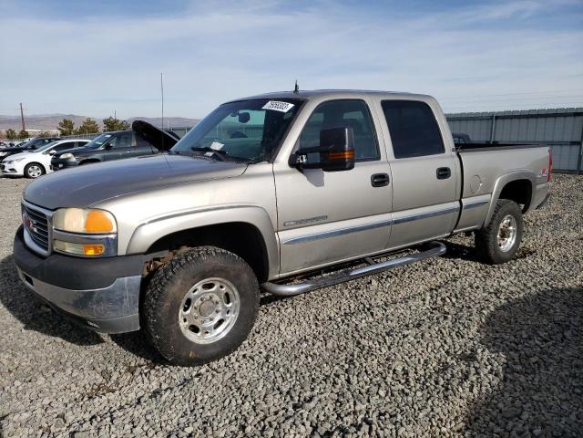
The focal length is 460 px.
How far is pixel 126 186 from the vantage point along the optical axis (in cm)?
293

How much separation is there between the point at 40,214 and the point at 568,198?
996cm

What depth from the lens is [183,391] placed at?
2.87 metres

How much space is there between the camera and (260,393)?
112 inches

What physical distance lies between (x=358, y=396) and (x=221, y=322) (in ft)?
3.50

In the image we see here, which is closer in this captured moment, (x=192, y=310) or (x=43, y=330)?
(x=192, y=310)

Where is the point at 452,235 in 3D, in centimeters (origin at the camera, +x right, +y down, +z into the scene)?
(168, 18, 483)

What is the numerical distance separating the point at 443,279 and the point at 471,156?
129 centimetres

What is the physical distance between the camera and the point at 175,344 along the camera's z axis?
9.81 feet

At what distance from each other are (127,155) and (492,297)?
10677mm

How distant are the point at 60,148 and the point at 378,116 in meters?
17.2

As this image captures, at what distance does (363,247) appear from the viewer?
3.94m

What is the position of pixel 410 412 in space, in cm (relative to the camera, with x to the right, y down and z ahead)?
(67, 110, 262)

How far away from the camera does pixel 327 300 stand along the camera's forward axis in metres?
4.24

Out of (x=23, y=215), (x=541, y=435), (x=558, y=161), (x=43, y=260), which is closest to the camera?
(x=541, y=435)

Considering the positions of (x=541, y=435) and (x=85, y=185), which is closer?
(x=541, y=435)

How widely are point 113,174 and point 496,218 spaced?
392cm

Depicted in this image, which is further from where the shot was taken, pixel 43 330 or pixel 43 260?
pixel 43 330

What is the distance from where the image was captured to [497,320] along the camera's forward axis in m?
3.80

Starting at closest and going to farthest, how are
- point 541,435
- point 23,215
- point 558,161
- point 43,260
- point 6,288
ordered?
point 541,435, point 43,260, point 23,215, point 6,288, point 558,161

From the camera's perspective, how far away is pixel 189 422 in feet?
8.45

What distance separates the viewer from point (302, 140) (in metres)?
3.57

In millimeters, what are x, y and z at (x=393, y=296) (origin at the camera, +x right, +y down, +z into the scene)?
(952, 722, 4344)
